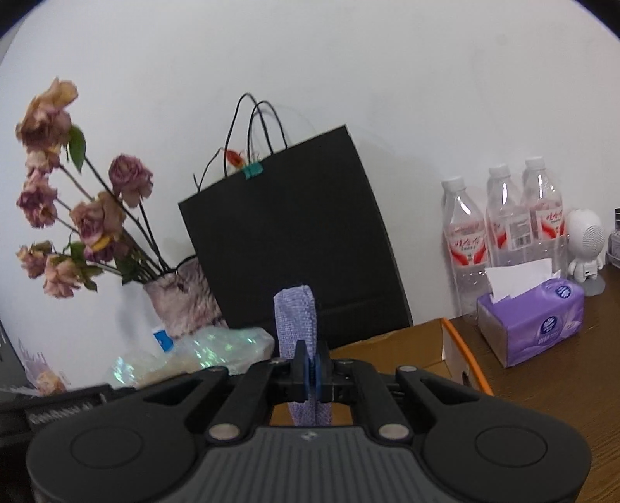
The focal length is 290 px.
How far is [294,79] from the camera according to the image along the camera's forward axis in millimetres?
361

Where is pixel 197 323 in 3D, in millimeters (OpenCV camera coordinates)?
(-180, 70, 435)

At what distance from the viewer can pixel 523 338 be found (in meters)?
0.263

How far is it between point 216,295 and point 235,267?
0.056 metres

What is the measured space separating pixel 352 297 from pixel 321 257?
62 millimetres

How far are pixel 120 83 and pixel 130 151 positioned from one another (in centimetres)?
17.1

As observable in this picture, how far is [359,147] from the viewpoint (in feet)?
1.267

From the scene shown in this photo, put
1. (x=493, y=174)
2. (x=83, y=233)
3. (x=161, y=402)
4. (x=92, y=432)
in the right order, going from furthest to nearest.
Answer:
(x=493, y=174)
(x=83, y=233)
(x=161, y=402)
(x=92, y=432)

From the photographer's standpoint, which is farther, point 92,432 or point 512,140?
point 512,140

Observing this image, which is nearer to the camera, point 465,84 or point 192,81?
point 465,84

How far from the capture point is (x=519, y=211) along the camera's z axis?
1.038 feet

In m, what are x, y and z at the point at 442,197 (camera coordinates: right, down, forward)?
(0.197, -0.123, 0.386)

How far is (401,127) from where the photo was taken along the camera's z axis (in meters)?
0.359

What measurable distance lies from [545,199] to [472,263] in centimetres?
15.7

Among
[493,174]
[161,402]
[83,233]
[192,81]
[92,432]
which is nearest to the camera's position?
[92,432]

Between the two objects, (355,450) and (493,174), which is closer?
(355,450)

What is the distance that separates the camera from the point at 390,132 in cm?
36.6

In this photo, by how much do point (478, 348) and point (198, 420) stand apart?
389 millimetres

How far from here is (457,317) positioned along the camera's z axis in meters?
0.446

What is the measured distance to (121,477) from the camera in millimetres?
34

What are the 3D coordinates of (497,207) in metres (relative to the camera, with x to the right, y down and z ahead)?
(0.264, -0.102, 0.334)

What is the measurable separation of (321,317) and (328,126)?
0.901 ft

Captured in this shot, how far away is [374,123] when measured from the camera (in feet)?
1.202
